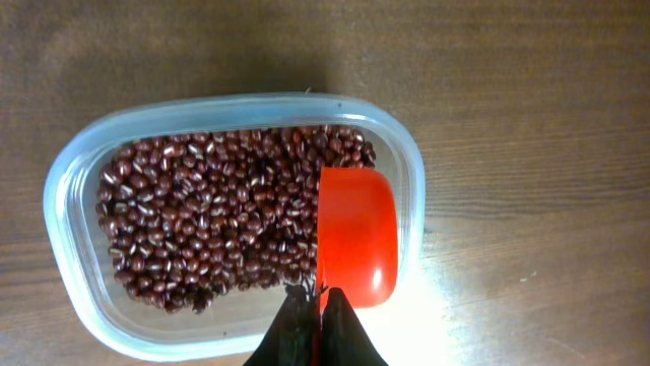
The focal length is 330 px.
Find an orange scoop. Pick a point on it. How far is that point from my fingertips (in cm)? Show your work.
Where the fingertips would meet: pixel (321, 303), depth ≈ 9.5 cm
Orange scoop: pixel (358, 219), depth ≈ 11.6 cm
Forward = object depth - fingertip depth = 11.6 - 9.5 = 2.1 cm
Right of the fingertips ≈ 1.3 cm
Down from the fingertips ≈ -2.2 cm
Distance = √(forward² + right² + down²) = √(2.1² + 1.3² + (-2.2)²) = 3.3 cm
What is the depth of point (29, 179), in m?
0.186
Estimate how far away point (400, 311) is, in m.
0.275
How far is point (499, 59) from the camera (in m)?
0.230
